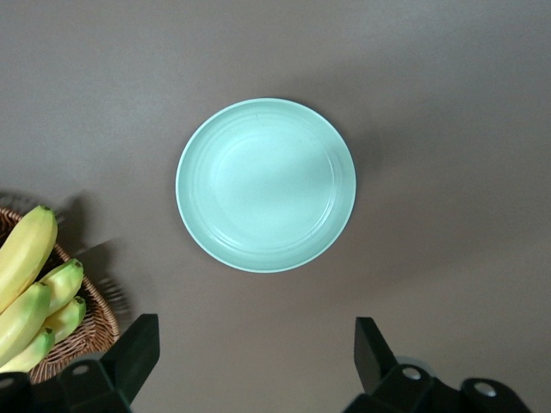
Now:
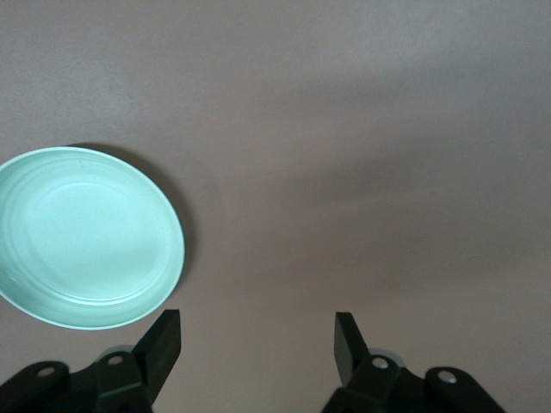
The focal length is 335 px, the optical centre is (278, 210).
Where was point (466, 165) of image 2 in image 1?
out of view
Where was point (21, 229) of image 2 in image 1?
[207, 187]
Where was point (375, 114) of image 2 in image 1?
[518, 31]
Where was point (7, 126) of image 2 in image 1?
[194, 94]
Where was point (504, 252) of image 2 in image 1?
out of view
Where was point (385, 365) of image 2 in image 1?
on the gripper
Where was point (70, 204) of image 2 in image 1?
[247, 158]
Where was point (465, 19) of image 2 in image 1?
out of view
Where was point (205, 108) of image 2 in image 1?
[361, 51]
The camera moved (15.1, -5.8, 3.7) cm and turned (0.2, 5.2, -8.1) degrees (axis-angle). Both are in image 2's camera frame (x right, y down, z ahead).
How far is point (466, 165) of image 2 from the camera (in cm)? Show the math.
Same point in image 1: out of view, so can't triangulate
Depth ≈ 38.0 cm
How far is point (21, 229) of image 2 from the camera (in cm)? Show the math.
Same point in image 1: (207, 187)
Lens distortion: small
Without the rotation = (207, 187) rotated by (-0.2, -5.2, 8.1) degrees = (179, 175)
Disparity in x = 179 − 21 = 158 px
Pixels from centre = 179 − 278 = -99 px
Depth = (focal length × move right − pixels from centre × move ahead) ÷ disparity = (335 × 15.1 − (-99) × 3.7) ÷ 158 = (5058.5 − (-366.3)) ÷ 158 = 5424.8 ÷ 158 = 34.3 cm
